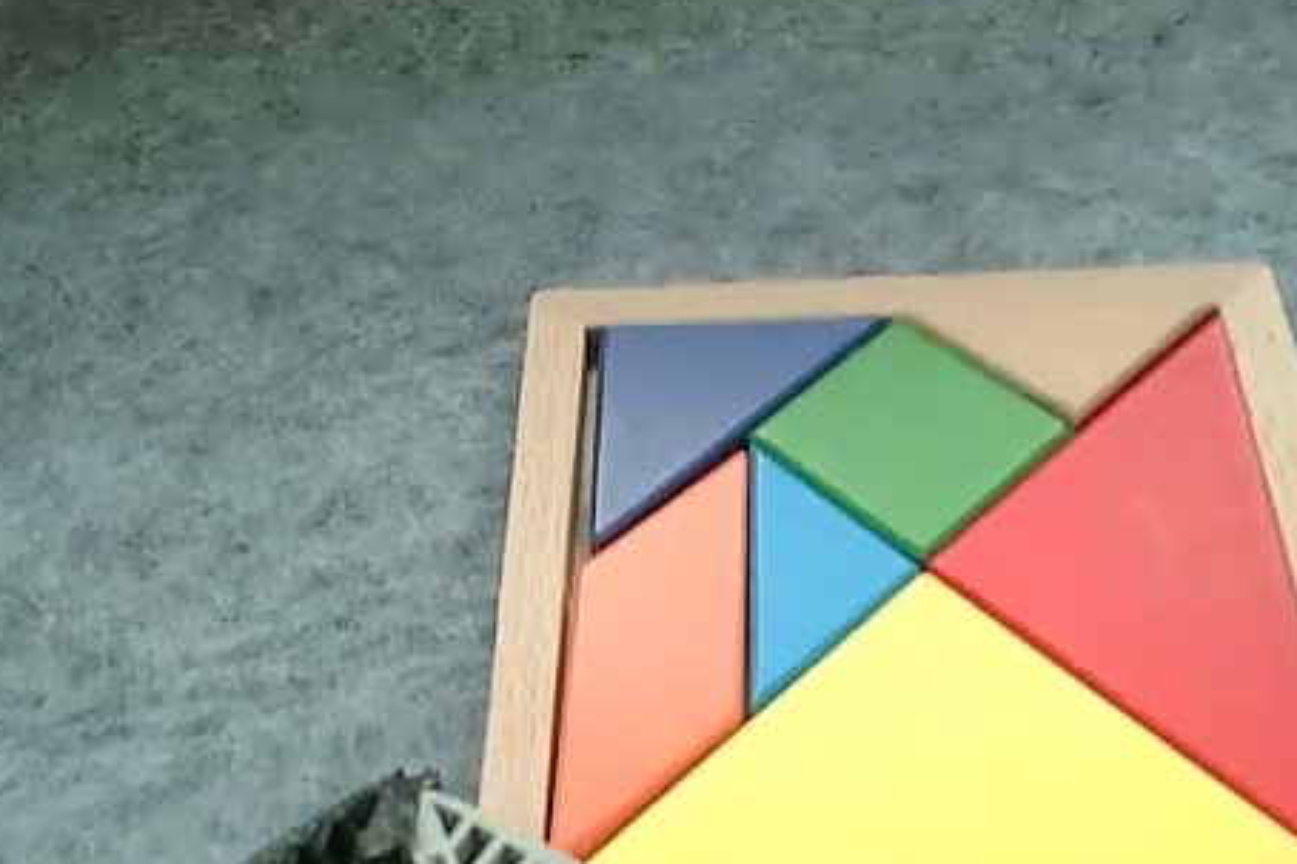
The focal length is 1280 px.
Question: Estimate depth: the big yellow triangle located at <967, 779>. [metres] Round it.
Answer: 0.17m

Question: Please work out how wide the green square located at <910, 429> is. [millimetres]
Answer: 34mm

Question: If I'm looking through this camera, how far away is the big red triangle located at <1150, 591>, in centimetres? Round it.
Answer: 18cm

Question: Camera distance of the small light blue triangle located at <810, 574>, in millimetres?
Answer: 191mm

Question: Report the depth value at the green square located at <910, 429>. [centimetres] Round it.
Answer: 20cm

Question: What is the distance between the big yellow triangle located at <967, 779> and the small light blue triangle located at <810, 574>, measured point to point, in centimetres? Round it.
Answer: 4cm

